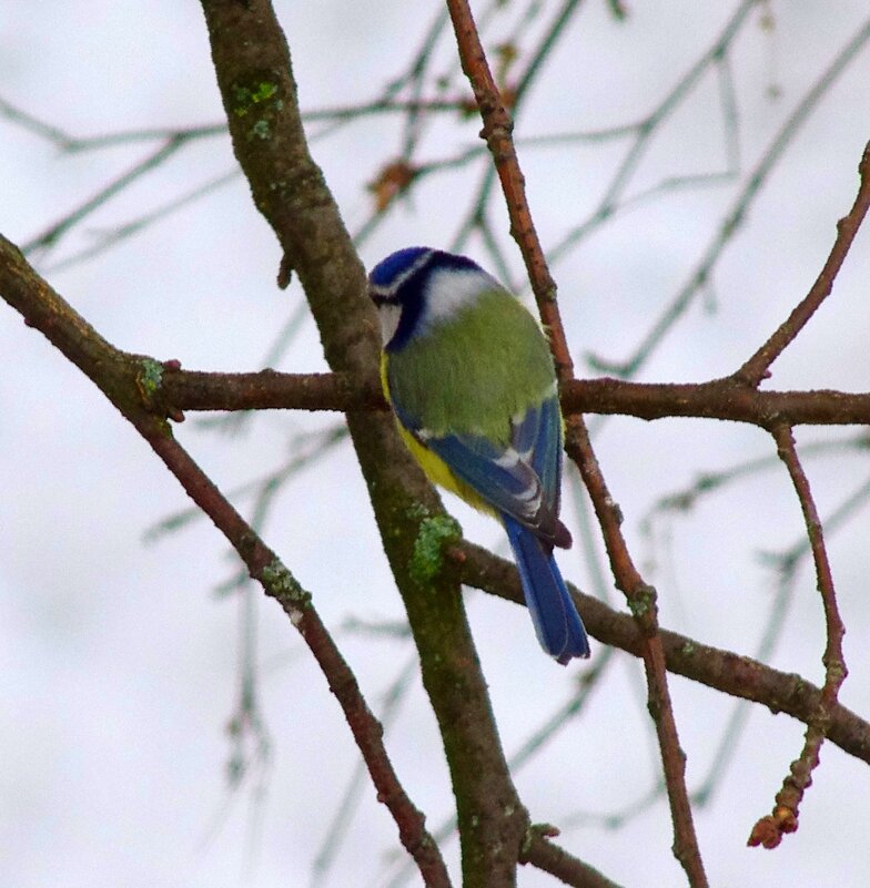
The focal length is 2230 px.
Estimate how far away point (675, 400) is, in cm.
44.8
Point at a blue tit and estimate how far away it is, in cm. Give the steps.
Location: (482, 414)
Edges: (412, 247), (578, 653)
Span in the image = √((578 - 412)² + (653 - 247)²) = 439 px
Physical span ≈ 11.7 cm
Depth = focal length × physical span / span in the image = 2230 × 11.7 / 439 = 59.4 cm
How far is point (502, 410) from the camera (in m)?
0.595
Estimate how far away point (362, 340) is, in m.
0.537
